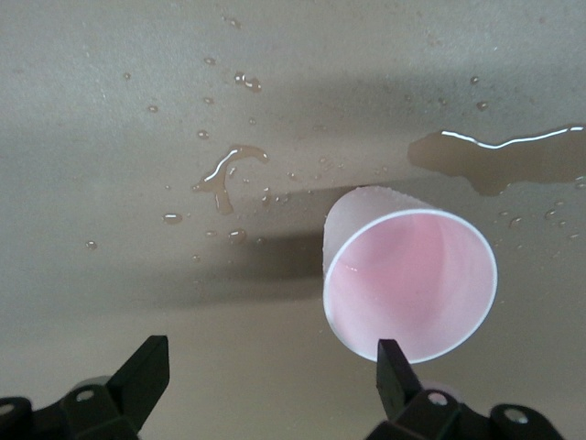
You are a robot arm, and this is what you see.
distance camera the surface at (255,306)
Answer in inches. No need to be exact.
10 in

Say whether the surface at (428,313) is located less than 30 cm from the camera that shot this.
yes

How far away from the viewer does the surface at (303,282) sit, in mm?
248 mm

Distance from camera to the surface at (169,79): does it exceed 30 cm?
no

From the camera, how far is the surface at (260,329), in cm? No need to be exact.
26 cm

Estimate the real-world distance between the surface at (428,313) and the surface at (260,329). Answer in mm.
125 mm

